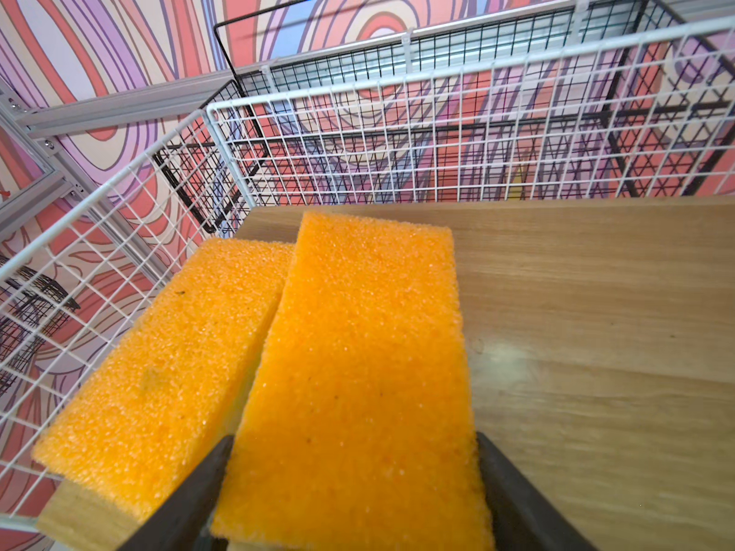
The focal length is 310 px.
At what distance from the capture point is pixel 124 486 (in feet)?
0.32

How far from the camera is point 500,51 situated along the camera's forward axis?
27.7 cm

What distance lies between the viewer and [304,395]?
0.312ft

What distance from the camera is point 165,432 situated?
105 mm

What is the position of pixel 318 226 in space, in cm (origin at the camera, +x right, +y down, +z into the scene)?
(-2.3, -2.1, 14.1)

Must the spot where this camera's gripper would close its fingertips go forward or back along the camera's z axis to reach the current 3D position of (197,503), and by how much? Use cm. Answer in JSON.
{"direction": "back", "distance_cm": 2.8}

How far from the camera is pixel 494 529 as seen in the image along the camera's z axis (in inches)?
3.17

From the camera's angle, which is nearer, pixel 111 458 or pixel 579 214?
pixel 111 458

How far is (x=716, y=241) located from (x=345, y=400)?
170 millimetres

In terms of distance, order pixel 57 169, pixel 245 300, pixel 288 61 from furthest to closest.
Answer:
pixel 57 169
pixel 288 61
pixel 245 300

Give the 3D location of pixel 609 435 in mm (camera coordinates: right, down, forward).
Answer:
(76, 47, 102)

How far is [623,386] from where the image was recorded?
110 mm

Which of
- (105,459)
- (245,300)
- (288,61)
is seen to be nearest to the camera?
(105,459)

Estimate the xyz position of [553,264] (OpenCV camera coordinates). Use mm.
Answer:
(86, -5, 148)

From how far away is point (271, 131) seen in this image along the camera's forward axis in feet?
1.24

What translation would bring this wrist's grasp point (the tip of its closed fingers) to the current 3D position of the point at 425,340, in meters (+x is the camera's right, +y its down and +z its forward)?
(0.025, -0.030, 0.012)

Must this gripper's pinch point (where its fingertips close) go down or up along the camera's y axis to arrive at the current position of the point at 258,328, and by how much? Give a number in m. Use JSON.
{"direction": "up", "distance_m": 0.030}

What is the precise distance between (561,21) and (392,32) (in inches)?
6.15

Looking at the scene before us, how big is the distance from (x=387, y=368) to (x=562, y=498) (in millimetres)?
61

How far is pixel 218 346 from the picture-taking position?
12.5cm

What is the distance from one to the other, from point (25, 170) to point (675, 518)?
0.80m

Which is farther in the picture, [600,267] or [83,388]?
[600,267]

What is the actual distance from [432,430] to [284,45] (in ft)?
1.34

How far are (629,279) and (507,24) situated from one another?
0.771 feet

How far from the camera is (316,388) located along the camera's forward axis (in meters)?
0.10

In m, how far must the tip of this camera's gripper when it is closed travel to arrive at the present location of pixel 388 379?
0.02

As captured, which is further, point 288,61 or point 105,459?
point 288,61
